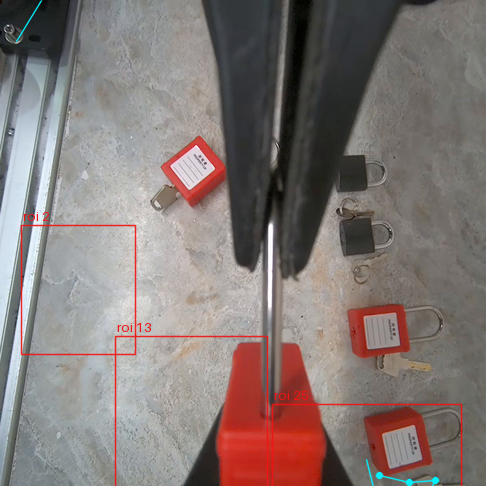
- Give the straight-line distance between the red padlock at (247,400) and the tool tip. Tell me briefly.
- Close to 34 millimetres.
